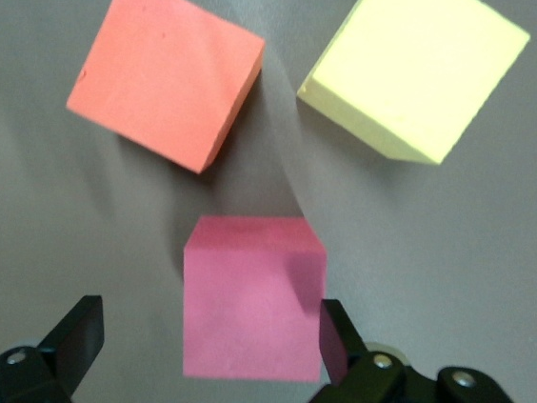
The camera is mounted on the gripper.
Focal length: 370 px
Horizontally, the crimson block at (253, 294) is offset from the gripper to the right.
